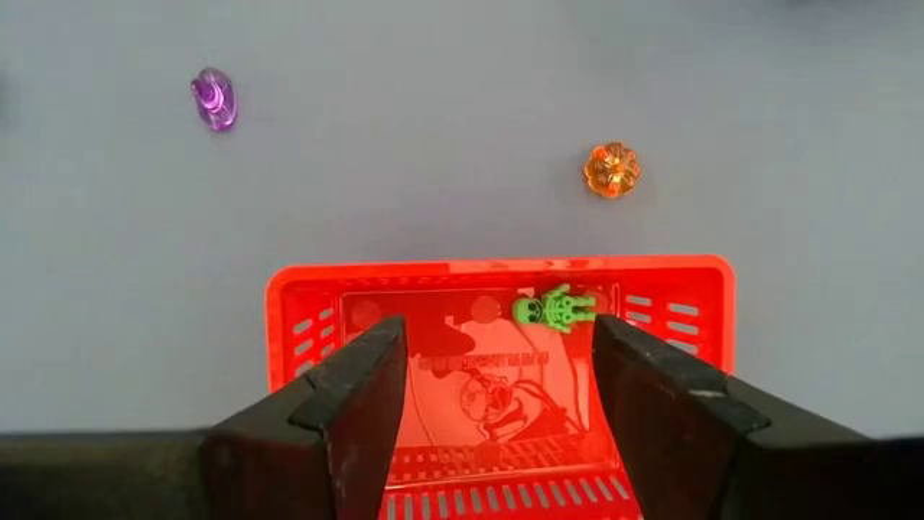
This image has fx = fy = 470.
How far is it from the fingertips to the red tray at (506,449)?
Answer: 118mm away.
